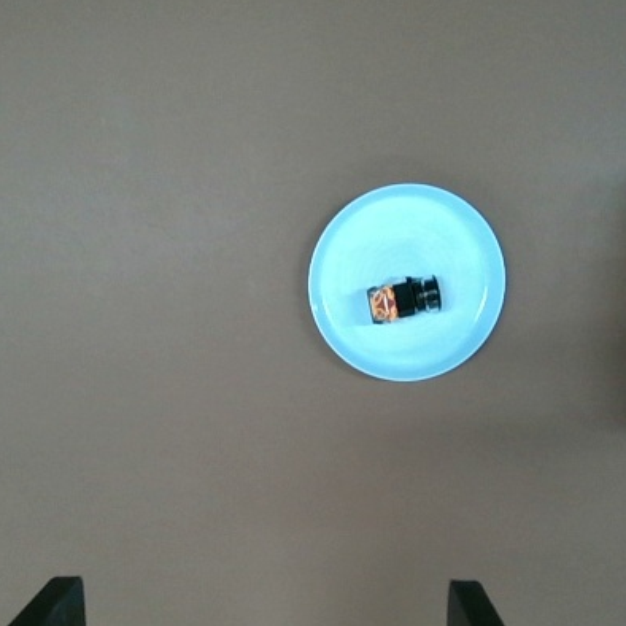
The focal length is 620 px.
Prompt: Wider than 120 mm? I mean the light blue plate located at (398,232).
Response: yes

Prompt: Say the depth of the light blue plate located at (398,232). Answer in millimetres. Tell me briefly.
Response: Roughly 588 mm from the viewpoint.

